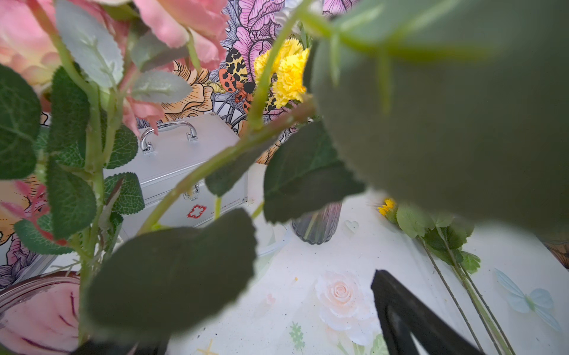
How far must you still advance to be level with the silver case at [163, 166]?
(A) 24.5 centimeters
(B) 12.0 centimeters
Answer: (A)
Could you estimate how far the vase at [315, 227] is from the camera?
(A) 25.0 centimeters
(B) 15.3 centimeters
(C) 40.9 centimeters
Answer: (C)
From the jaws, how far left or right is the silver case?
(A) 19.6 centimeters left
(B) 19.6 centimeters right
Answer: (A)
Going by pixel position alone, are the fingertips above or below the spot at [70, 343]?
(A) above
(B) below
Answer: (A)
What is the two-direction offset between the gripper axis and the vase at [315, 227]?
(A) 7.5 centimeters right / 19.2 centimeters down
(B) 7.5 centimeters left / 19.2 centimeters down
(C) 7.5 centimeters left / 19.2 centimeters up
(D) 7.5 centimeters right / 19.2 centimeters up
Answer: (A)
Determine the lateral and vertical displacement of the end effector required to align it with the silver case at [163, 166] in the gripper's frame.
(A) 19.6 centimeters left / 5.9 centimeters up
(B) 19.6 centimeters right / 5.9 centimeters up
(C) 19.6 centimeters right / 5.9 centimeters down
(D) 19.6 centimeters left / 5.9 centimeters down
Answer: (D)
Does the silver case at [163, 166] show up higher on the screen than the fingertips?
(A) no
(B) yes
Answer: (B)
